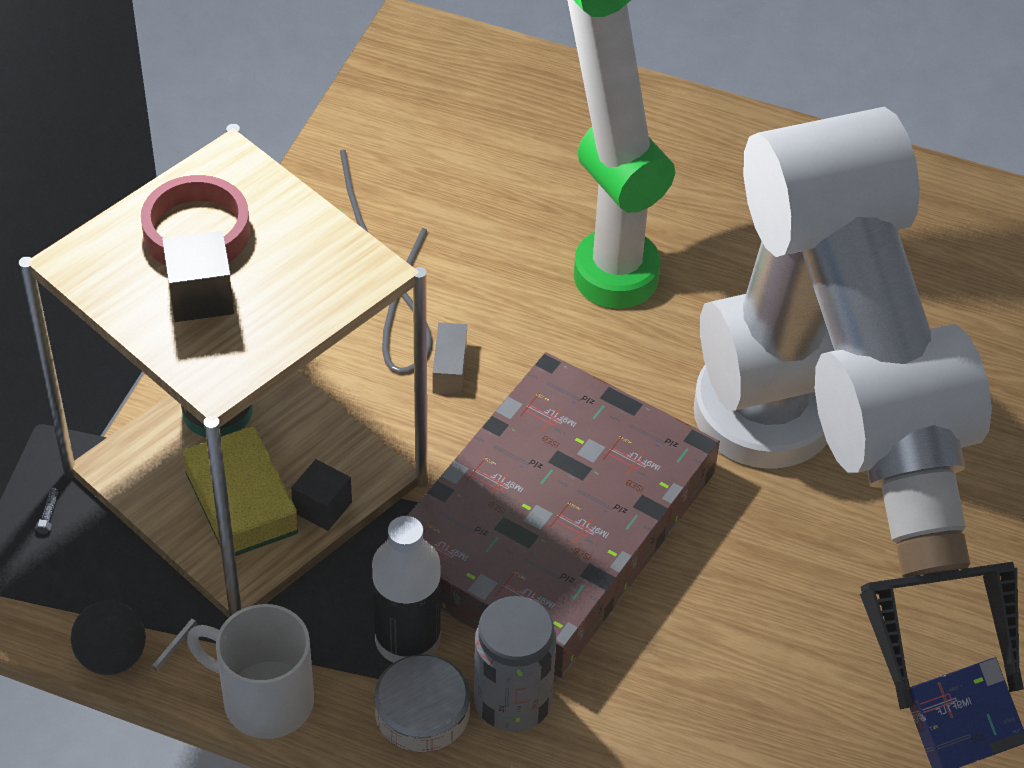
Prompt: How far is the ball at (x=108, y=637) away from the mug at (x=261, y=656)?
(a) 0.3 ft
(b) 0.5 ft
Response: (b) 0.5 ft

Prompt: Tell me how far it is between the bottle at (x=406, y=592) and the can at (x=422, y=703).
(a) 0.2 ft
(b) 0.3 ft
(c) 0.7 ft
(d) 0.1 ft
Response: (b) 0.3 ft

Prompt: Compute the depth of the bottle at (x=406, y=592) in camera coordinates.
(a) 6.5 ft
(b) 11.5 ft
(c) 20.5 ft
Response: (a) 6.5 ft

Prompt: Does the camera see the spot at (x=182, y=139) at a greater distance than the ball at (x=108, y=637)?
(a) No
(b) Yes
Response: (b) Yes

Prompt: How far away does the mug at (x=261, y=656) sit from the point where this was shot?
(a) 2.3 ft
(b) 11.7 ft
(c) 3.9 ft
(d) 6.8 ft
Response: (d) 6.8 ft

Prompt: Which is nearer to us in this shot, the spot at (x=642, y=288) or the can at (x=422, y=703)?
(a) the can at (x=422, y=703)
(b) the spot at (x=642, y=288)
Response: (a) the can at (x=422, y=703)

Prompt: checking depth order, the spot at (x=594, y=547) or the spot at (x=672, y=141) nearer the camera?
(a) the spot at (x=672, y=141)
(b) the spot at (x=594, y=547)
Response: (b) the spot at (x=594, y=547)

